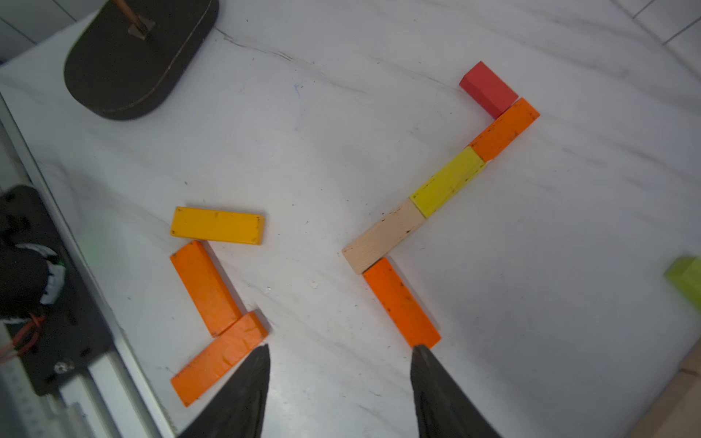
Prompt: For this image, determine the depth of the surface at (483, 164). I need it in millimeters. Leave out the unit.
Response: 262

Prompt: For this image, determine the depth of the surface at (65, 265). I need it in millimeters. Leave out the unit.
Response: 247

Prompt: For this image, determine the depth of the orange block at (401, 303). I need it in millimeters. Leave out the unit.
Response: 238

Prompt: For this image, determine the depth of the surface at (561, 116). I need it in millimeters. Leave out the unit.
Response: 289

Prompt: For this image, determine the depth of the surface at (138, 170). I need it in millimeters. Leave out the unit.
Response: 279

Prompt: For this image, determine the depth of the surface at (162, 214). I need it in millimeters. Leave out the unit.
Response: 269

